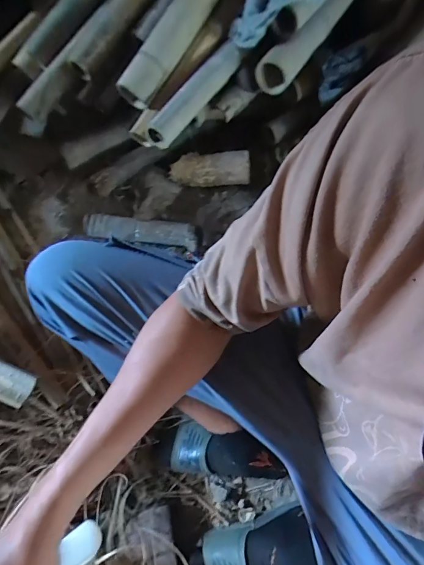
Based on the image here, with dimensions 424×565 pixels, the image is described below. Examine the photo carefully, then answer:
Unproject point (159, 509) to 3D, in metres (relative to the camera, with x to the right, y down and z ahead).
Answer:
(-0.095, 0.410, 0.657)

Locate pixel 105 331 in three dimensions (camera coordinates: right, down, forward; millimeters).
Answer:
(-140, 65, 480)

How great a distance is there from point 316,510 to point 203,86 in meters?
0.742

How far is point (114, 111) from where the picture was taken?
2.844ft

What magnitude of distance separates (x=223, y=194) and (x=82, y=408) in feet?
1.974

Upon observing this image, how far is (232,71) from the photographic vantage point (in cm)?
77.2

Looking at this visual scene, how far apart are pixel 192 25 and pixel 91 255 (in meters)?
0.566

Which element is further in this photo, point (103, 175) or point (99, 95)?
point (103, 175)

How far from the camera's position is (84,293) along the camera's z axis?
472 mm

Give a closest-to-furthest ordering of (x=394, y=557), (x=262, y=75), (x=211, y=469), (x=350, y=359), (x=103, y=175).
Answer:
(x=350, y=359) → (x=394, y=557) → (x=211, y=469) → (x=262, y=75) → (x=103, y=175)

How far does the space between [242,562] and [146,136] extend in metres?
0.783

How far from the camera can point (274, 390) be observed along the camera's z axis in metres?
0.477

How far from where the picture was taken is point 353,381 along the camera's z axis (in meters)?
0.319

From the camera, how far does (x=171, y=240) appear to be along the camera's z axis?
2.857 feet

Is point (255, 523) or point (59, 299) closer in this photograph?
point (59, 299)

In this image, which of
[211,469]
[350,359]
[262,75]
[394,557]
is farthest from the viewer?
[262,75]

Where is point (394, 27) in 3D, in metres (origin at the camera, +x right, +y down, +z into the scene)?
(0.454, -0.633, 0.905)

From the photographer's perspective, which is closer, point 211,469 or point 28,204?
point 211,469

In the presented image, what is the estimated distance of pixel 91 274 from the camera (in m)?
0.473

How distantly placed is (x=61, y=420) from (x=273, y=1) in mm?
909

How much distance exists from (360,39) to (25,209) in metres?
0.913

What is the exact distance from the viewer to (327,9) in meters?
0.802

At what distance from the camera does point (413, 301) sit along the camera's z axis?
22.6cm
